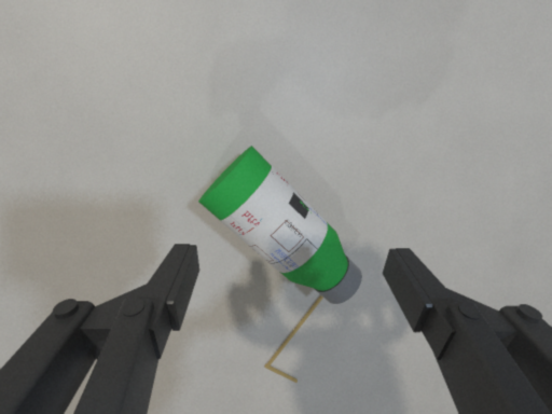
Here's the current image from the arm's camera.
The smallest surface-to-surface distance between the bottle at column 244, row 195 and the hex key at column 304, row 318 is 0.8 centimeters.
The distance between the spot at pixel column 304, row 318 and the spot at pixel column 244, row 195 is 11.8 centimeters.
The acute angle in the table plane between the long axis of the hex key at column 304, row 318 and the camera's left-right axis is 53 deg.
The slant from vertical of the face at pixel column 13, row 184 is 90 deg.
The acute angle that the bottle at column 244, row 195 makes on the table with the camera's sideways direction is 45 deg.
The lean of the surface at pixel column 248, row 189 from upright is 80 deg.
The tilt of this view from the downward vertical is 17 deg.
